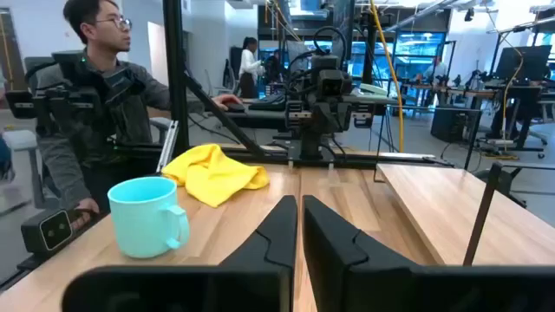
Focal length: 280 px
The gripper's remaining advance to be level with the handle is 209 millimeters.
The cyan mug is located 300 millimeters from the end effector's fingertips.
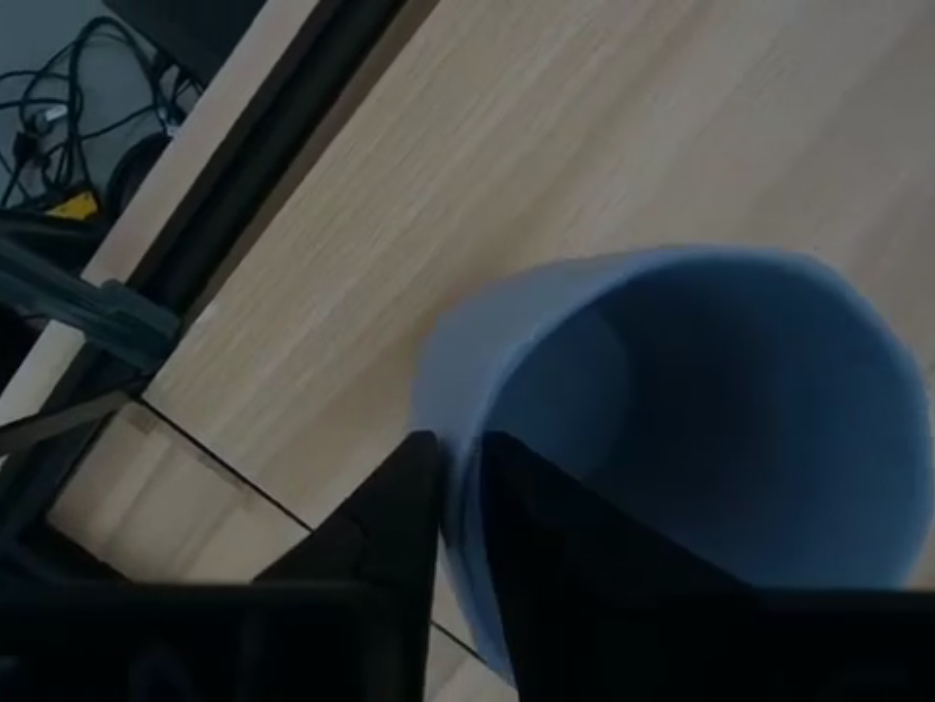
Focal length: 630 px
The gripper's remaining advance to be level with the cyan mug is 28 millimeters.
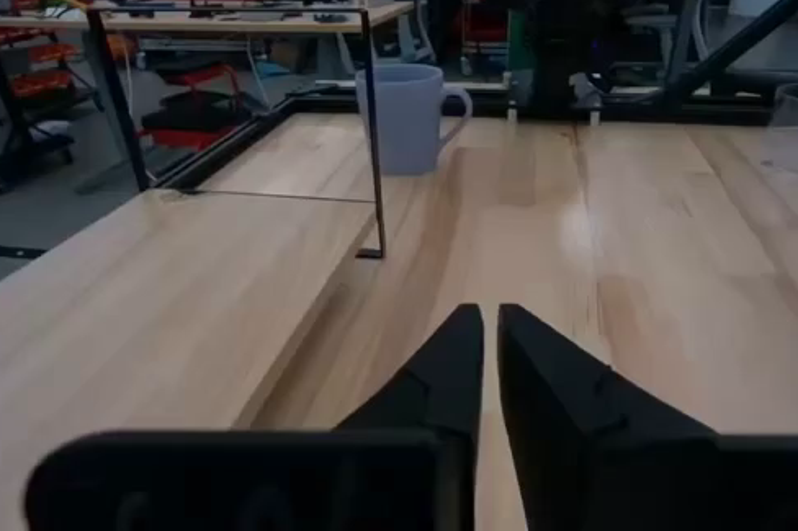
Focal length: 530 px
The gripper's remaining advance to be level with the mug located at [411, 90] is 423 millimeters.
